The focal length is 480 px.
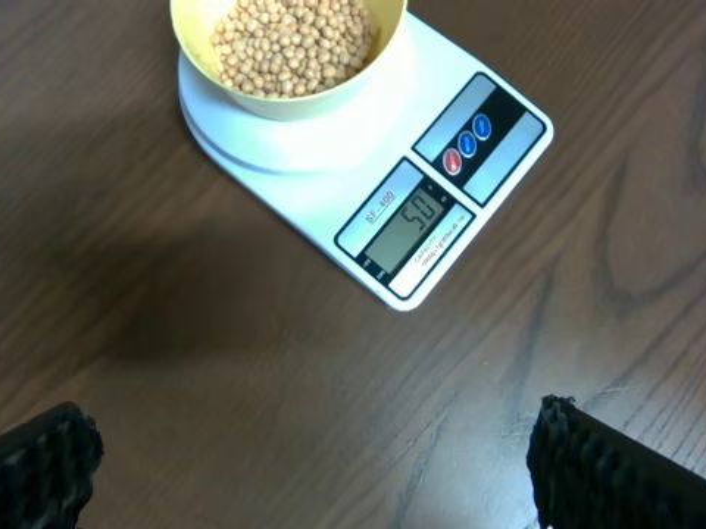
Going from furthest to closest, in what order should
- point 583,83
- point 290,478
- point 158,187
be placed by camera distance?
1. point 583,83
2. point 158,187
3. point 290,478

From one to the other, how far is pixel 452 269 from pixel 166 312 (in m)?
0.17

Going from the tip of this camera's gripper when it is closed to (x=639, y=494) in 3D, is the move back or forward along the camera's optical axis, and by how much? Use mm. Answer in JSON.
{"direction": "back", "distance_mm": 21}

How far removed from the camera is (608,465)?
0.08 meters

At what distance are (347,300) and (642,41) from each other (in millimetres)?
260

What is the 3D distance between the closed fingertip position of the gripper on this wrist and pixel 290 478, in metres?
0.20

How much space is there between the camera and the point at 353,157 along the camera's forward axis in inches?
10.85

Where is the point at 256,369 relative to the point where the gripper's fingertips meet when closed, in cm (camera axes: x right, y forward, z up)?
(-4.9, 18.4, -2.8)

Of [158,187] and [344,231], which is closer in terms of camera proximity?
[344,231]

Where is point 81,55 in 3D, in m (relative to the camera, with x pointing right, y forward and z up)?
(-0.190, 0.319, 0.147)

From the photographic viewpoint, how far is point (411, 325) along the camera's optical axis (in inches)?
11.28

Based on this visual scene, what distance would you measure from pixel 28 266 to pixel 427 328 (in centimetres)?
25.3

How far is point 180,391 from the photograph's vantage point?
275mm

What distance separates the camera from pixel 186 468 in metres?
0.27

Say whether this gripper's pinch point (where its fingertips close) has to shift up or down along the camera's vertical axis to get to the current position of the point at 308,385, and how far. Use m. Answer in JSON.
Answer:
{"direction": "down", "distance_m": 0.037}

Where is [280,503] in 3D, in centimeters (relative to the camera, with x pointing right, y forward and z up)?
(-4.1, 26.4, -13.4)

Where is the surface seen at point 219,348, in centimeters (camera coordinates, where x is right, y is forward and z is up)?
(-8.0, 28.1, -5.1)

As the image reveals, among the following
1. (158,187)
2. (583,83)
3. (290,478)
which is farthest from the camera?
(583,83)

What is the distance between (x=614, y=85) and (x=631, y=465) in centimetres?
31.3

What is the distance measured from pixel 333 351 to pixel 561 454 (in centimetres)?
19.6

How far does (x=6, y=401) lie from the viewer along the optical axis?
27.1 cm

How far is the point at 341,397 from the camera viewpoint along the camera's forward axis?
27.7cm

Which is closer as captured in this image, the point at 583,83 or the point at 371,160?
the point at 371,160

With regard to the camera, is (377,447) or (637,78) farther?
(637,78)

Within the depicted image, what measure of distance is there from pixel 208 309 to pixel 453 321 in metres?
0.15

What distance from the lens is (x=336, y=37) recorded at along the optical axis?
27.0cm

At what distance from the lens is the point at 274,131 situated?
0.883ft
